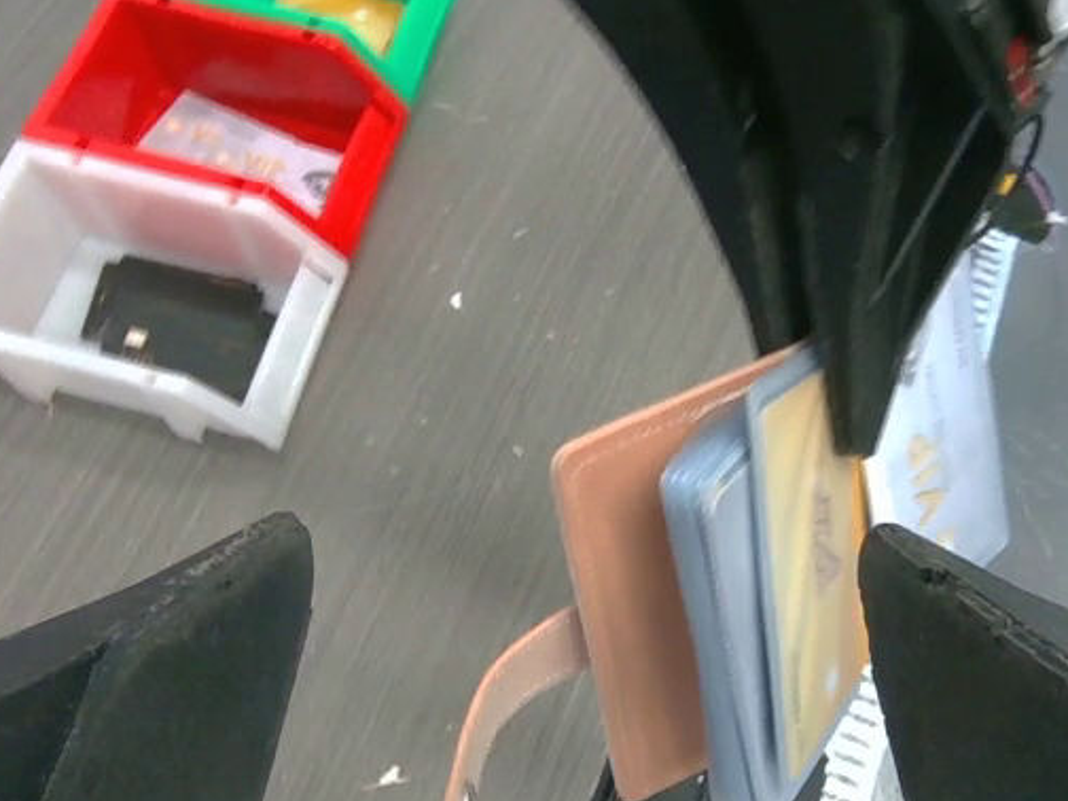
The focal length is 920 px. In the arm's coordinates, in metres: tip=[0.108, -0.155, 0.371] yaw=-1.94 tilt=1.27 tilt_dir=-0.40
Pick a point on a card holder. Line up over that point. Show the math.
Card holder: pixel (619, 632)
Spot straight below the gripper: (565, 587)
Offset right in the image ≈ 0.012 m
Offset up in the image ≈ -0.007 m
Image right, in the arm's axes = (cos(yaw), sin(yaw)) = (cos(-1.94), sin(-1.94)) = (-0.361, -0.933)
Image up, in the arm's axes = (-sin(yaw), cos(yaw)) = (0.933, -0.361)
Move = offset right × image right + offset up × image up = 0.012 × (-0.361, -0.933) + (-0.007) × (0.933, -0.361) = (-0.011, -0.009) m
New position = tip + move = (0.108, -0.155) + (-0.011, -0.009) = (0.097, -0.164) m
Length of the move = √((-0.011)² + (-0.009)²) = 0.014 m
Lined up to begin with (within 0.02 m)? 0.014 < 0.02, so yes
